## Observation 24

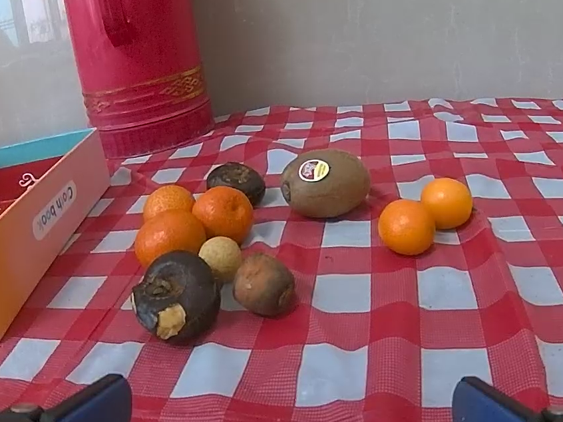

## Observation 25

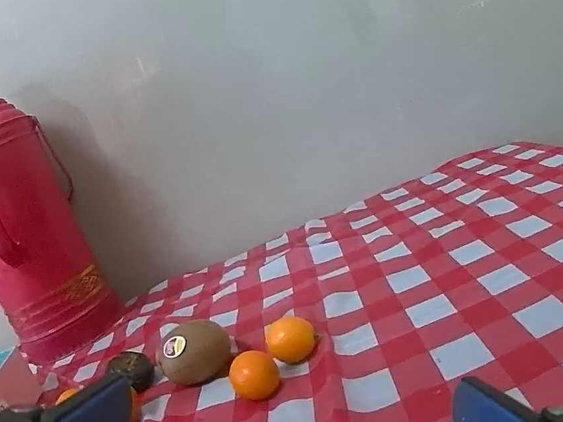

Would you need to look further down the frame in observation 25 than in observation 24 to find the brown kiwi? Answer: Yes
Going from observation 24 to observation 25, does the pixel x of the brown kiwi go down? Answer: Yes
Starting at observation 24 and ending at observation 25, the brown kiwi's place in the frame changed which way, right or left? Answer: Left
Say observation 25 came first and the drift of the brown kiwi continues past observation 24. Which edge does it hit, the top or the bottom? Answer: The top
